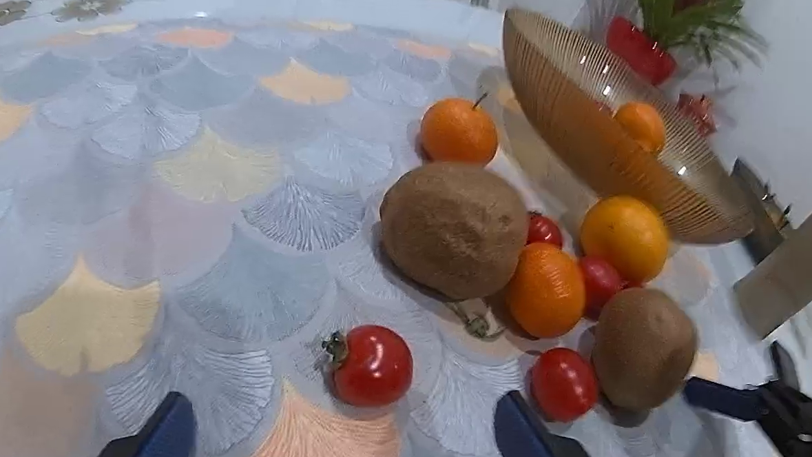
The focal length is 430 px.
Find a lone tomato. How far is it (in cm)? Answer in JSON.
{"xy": [371, 365], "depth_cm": 12.9}
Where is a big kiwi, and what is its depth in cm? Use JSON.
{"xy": [454, 229], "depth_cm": 15.0}
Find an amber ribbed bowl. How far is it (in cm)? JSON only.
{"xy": [605, 140], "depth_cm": 19.6}
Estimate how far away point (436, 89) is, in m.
0.283
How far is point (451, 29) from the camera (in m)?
0.423
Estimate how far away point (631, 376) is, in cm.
15.2
